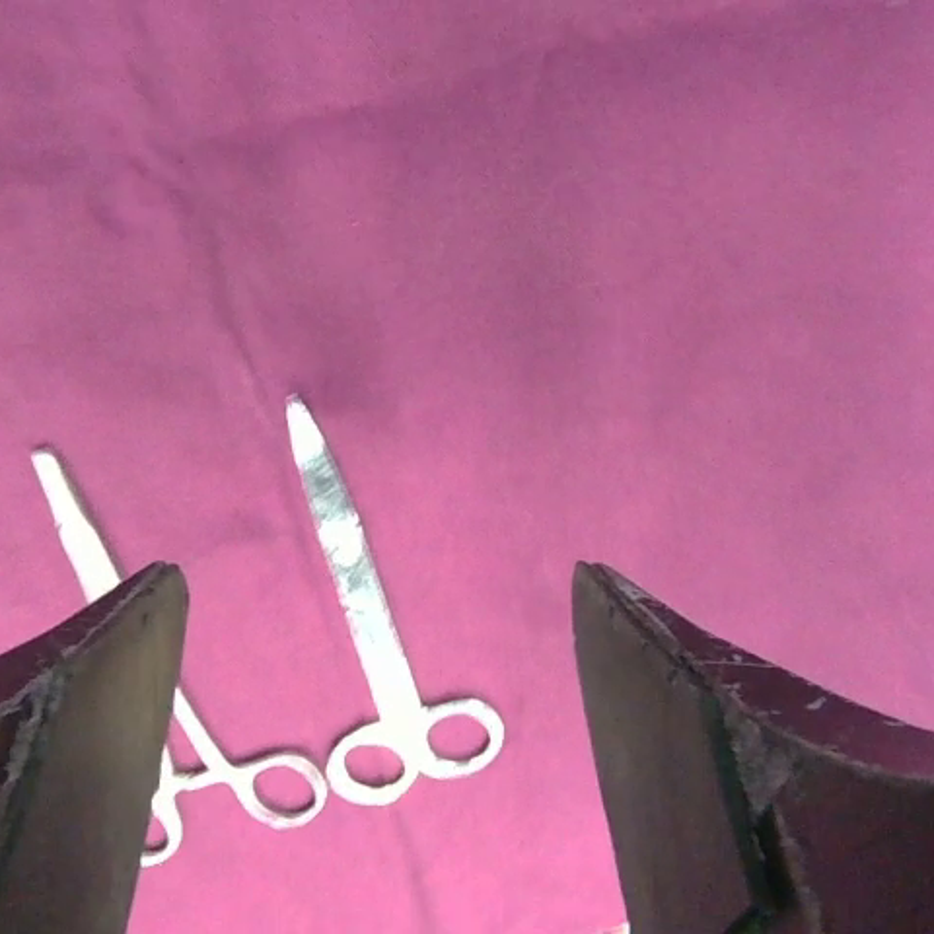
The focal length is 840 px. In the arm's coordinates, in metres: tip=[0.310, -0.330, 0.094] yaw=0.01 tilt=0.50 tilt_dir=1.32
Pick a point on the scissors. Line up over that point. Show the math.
Scissors: at (399, 734)
Going straight down, the gripper lands at: (336, 438)
Error right in the image ≈ 0.019 m
Error up in the image ≈ -0.099 m
Image right, in the arm's axes = (cos(yaw), sin(yaw)) = (cos(0.01), sin(0.01)) = (1.000, 0.010)
Image up, in the arm's axes = (-sin(yaw), cos(yaw)) = (-0.010, 1.000)
Move = error right · image right + error up · image up = 0.019 · (1.000, 0.010) + (-0.099) · (-0.010, 1.000) = (0.020, -0.099) m
Goal = tip + move = (0.310, -0.330) + (0.020, -0.099) = (0.330, -0.429) m
Length of the move = √(0.020² + (-0.099)²) = 0.101 m
Lined up to begin with (within 0.02 m)? 0.101 ≥ 0.02, so no
